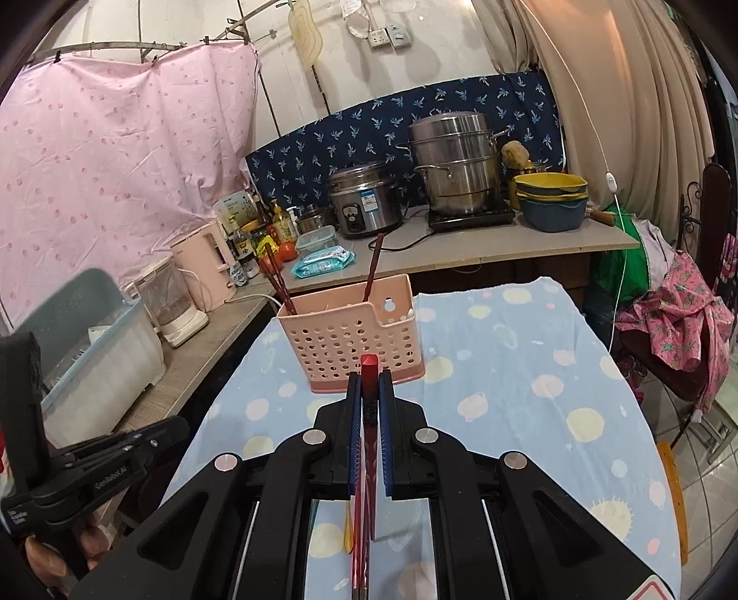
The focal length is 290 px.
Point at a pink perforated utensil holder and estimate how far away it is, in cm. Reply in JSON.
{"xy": [334, 327], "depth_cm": 37.8}
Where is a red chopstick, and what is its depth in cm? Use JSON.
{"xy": [375, 261], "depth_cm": 40.2}
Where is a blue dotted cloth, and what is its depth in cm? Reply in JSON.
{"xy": [519, 374], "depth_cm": 36.7}
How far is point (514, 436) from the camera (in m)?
0.287
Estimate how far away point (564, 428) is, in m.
0.267
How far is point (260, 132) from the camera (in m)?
1.210
